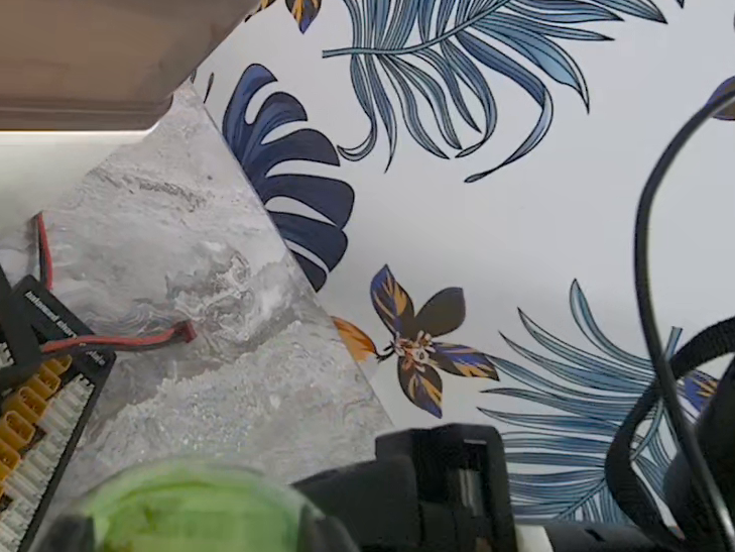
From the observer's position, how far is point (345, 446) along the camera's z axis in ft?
1.82

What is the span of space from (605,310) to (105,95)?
0.47m

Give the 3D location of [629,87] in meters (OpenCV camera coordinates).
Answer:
(0.190, -0.139, 0.565)

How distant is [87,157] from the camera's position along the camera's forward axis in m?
0.28

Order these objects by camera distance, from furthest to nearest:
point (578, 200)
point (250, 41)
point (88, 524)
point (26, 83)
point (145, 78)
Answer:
point (250, 41) > point (578, 200) > point (145, 78) > point (26, 83) > point (88, 524)

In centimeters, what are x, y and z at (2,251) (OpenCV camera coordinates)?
(-20.3, -1.1, 34.5)

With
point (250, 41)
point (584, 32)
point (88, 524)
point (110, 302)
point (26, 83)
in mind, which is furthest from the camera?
point (250, 41)

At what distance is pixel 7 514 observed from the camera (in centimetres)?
28.1

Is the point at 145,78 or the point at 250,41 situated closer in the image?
the point at 145,78

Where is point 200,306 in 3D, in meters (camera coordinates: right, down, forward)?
(-0.121, 0.019, 0.473)

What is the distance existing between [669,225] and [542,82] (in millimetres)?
137

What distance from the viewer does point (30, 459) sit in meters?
0.30

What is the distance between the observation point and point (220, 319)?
0.49m

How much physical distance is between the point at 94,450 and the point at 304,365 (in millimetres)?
225

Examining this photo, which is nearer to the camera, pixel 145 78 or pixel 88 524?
pixel 88 524

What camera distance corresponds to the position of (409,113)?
0.62 m

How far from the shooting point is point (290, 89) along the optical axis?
0.65m

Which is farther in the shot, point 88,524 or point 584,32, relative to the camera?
point 584,32

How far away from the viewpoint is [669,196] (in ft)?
1.90

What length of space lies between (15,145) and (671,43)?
0.48m

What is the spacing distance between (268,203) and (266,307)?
17.8 cm

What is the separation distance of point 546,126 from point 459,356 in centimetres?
20.8

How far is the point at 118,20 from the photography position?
0.704 ft
